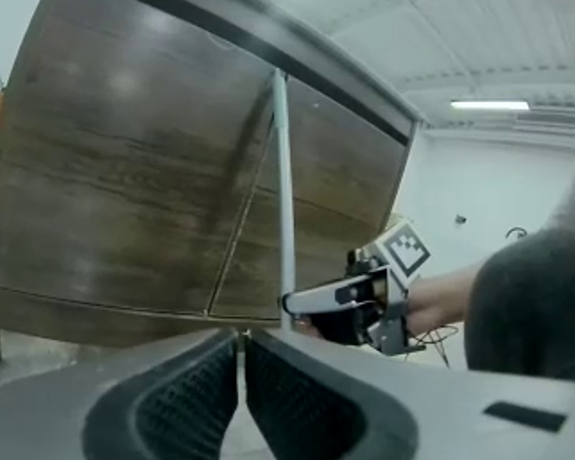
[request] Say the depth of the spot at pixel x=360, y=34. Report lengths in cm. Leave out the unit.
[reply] 315.6
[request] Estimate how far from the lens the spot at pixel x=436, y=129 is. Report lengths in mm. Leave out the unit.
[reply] 4828
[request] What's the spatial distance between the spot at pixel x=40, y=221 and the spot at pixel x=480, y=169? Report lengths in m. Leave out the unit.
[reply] 5.617
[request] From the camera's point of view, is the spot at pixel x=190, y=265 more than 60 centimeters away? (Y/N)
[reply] N
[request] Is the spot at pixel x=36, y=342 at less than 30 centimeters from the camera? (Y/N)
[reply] N
